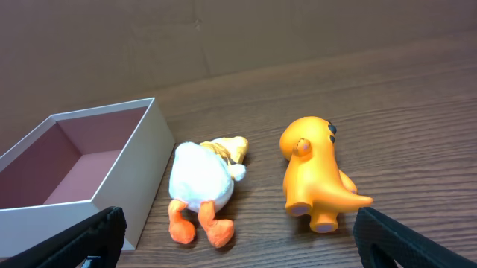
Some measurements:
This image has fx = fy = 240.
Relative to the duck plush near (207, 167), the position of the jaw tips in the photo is lower.
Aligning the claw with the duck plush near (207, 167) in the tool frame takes 32 mm left and 72 mm down.
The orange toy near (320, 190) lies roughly 145 mm from the fingertips.
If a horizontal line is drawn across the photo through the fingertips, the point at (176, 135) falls above it.
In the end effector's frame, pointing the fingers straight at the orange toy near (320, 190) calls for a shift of 76 mm right and 66 mm down.
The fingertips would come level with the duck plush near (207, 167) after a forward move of 152 mm.
